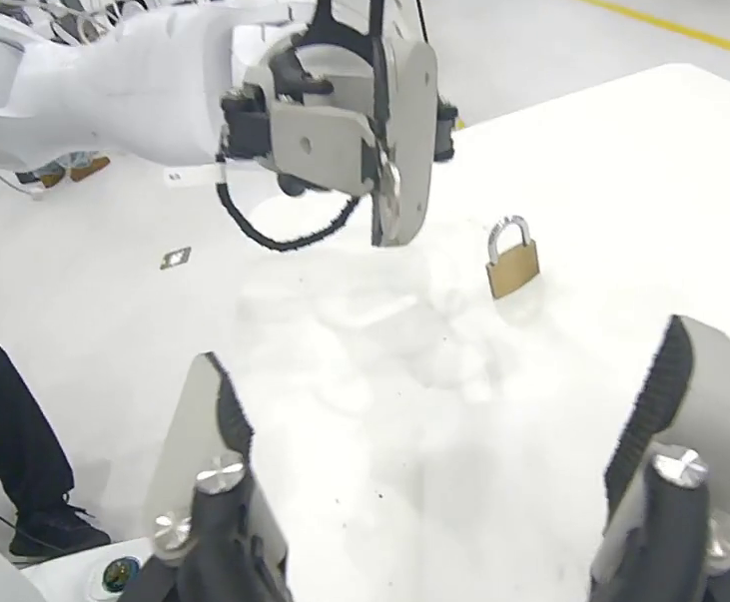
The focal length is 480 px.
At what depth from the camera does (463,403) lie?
315mm

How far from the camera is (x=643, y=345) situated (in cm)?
29.8

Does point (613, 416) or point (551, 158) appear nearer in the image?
point (613, 416)

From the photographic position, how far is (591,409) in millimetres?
278

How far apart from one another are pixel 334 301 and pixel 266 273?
0.121 meters

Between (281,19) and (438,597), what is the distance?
357mm

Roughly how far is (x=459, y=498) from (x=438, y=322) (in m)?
0.154

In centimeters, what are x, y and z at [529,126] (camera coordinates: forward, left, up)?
(58.8, -20.9, 22.1)

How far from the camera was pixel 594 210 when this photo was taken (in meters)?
0.424

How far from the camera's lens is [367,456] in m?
0.309

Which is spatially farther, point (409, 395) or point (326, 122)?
point (409, 395)

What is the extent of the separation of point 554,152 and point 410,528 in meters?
0.439

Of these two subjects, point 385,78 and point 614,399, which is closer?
point 385,78

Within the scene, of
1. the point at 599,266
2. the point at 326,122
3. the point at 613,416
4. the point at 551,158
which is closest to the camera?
the point at 326,122

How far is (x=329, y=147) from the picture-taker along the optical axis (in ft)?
0.617

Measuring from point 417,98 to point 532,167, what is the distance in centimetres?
36.8

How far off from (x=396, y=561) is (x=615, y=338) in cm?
20.5

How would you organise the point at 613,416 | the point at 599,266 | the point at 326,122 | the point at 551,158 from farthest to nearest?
the point at 551,158, the point at 599,266, the point at 613,416, the point at 326,122

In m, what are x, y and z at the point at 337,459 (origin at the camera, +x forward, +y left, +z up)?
(0.317, 0.017, -0.105)

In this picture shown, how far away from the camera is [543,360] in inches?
12.51

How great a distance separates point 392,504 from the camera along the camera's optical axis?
27.7cm

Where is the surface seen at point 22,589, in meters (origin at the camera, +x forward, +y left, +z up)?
(0.341, 0.251, -0.209)

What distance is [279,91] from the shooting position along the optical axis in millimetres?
192
